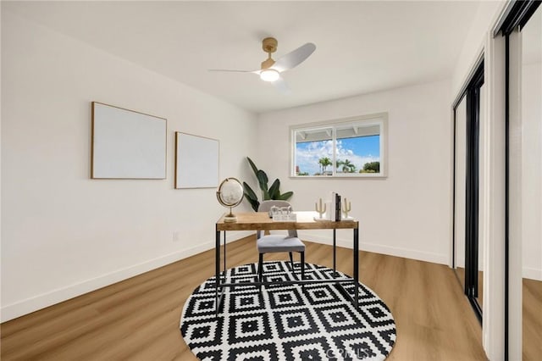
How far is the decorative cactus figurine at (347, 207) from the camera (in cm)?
221.3
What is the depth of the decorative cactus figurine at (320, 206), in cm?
221.9
